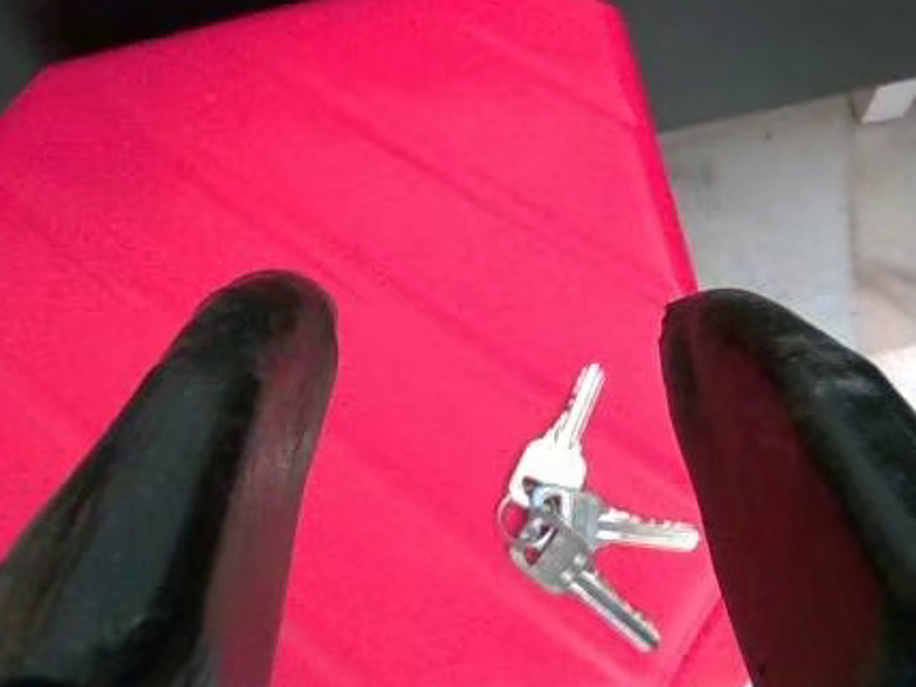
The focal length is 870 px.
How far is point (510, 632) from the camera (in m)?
0.259
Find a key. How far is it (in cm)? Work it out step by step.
Position in the image: (551, 551)
Opposite edges: (524, 525), (648, 649)
Apparent span = √((648 − 524)² + (649 − 525)²) = 175 px
Physical span ≈ 5.0 cm
Distance from the camera = focal length × physical span ÷ apparent span = 870 × 5.0 ÷ 175 = 24.9 cm
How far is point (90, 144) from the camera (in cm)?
35.5
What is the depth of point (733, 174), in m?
0.789
